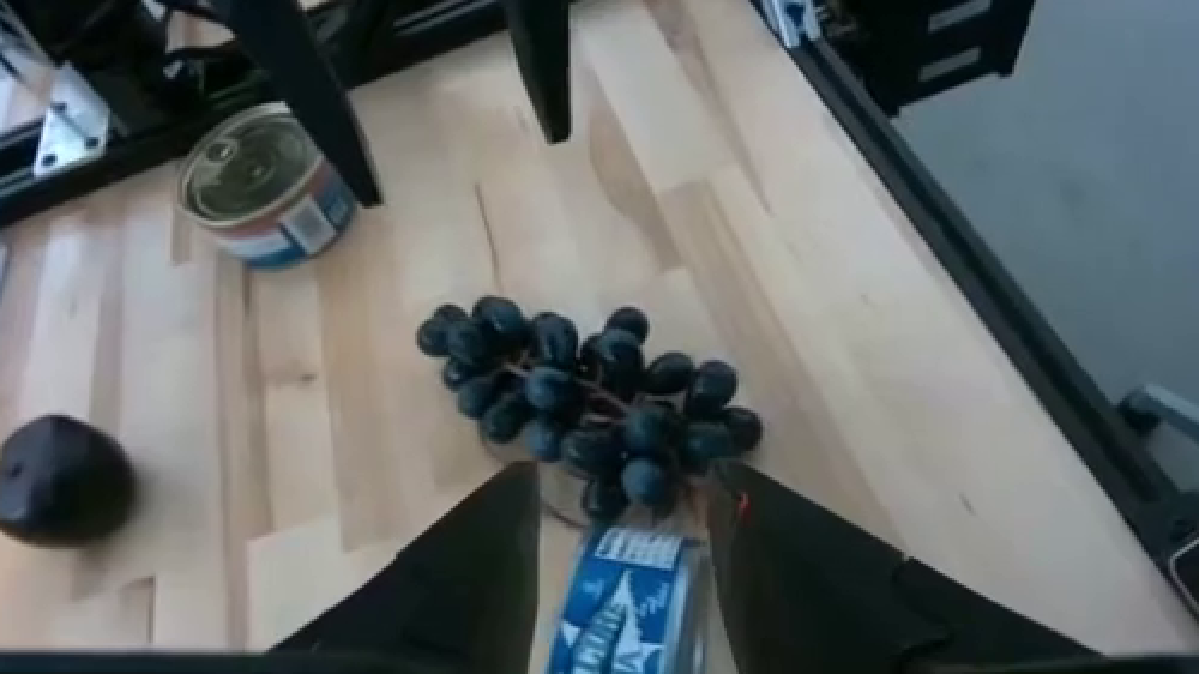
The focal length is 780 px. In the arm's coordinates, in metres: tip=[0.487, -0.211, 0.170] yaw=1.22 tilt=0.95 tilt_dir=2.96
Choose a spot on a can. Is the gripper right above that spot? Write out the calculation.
Can: pixel (622, 615)
Where the gripper would land: (700, 663)
Offset right in the picture ≈ -0.017 m
Offset up in the picture ≈ 0.010 m
Picture right, in the arm's axes = (cos(yaw), sin(yaw)) = (cos(1.22), sin(1.22)) = (0.344, 0.939)
Picture up, in the arm's axes = (-sin(yaw), cos(yaw)) = (-0.939, 0.344)
Move = offset right × picture right + offset up × picture up = -0.017 × (0.344, 0.939) + 0.010 × (-0.939, 0.344) = (-0.015, -0.013) m
New position = tip + move = (0.487, -0.211) + (-0.015, -0.013) = (0.472, -0.224) m
Distance to move = √((-0.015)² + (-0.013)²) = 0.01985 m
Lined up (within 0.02 m)? 0.01985 < 0.02, so yes
